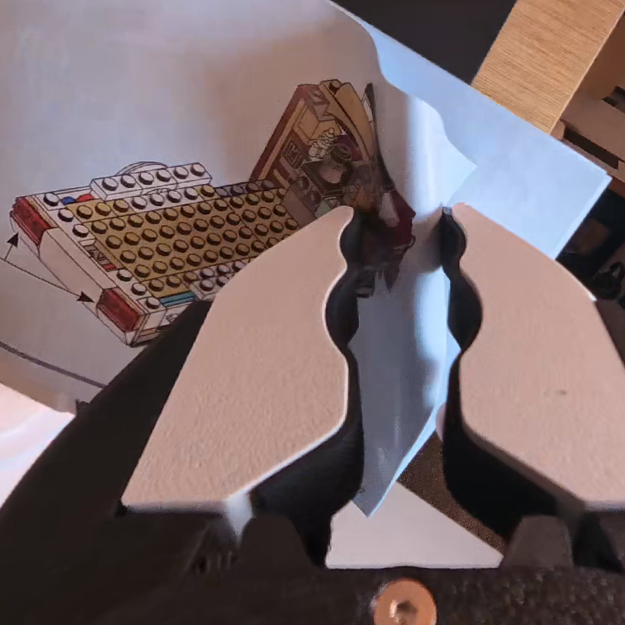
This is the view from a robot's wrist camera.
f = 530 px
- How far into the scene is the point at (199, 42), counting from the camera in cm? Roughly is fine. Use a full sentence.
- Seen from the camera, the point at (199, 42) lies at a depth of 13 centimeters.
- how far is it the point at (393, 558) to the point at (168, 87)
Use cm. Roughly is fine. Use a full sentence.
- The vector from the point at (393, 558) to the point at (168, 87) has a length of 30 centimeters.
- Which object has the greater depth, the point at (391, 408) or the point at (21, 492)? Use a full sentence.
- Checking the point at (391, 408) against the point at (21, 492), the farther from the camera turns out to be the point at (391, 408).
- the point at (393, 558) or the point at (375, 237) nearer to camera
Use a full sentence.
- Looking at the point at (393, 558) and the point at (375, 237), the camera sits closer to the point at (375, 237).
- How far is the point at (391, 408) from the point at (375, 237) in cm? Roughly is fine. Use a full sentence.
- The distance of the point at (391, 408) from the point at (375, 237) is about 5 centimeters.
- quick q: the point at (161, 238) under 9 centimeters from the cam? (yes/no)
- No.
- distance camera the point at (168, 87)
Use cm. Roughly is fine. Use a full sentence.
- The point at (168, 87) is at a depth of 13 centimeters.
- how far between the point at (161, 238) and the point at (199, 42)
Use cm. Roughly is fine. Use a full sentence.
- The straight-line distance between the point at (161, 238) and the point at (199, 42) is 5 centimeters.
